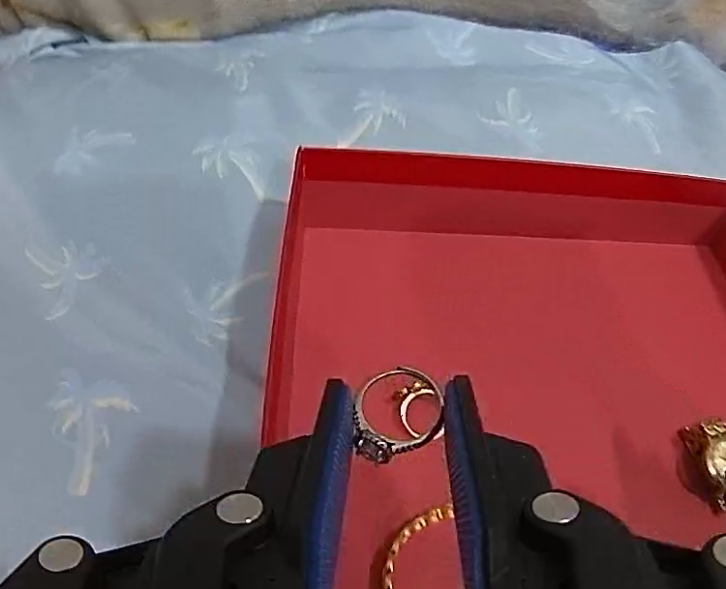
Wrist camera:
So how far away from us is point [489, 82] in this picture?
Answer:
36.2 cm
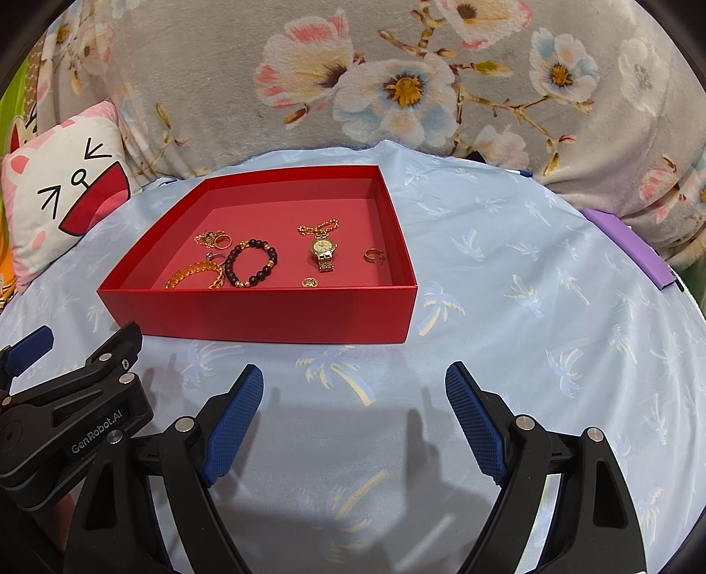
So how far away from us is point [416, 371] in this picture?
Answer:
16.4 cm
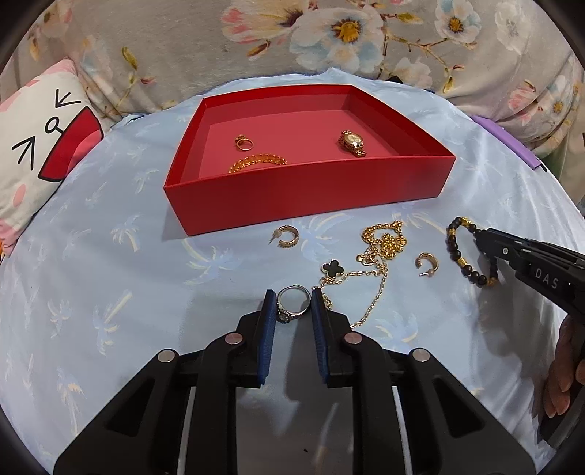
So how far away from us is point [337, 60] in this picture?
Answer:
39.4 cm
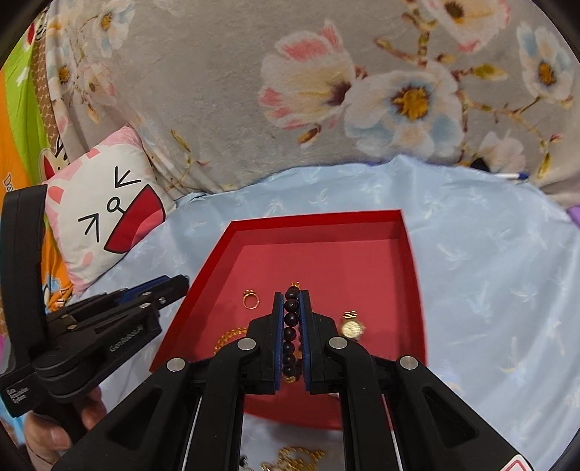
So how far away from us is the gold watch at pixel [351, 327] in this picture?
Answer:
19.8 cm
